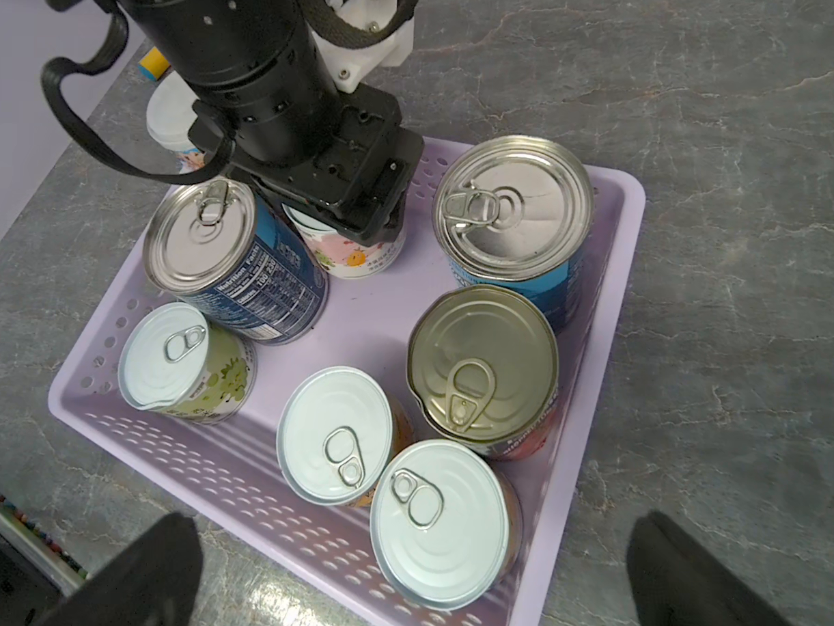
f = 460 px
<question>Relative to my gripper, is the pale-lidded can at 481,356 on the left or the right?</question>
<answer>Right.</answer>
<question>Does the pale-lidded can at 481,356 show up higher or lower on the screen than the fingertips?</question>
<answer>Higher.</answer>
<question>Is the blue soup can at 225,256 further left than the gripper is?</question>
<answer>Yes.</answer>
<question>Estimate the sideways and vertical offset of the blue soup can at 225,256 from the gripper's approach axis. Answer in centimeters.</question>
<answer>11.6 centimetres left, 2.7 centimetres down.</answer>
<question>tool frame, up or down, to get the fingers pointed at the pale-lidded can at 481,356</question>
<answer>Down.</answer>
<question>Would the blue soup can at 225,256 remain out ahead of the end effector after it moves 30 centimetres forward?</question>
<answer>No.</answer>
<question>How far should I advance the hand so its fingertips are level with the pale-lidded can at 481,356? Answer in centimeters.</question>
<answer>~12.4 centimetres.</answer>
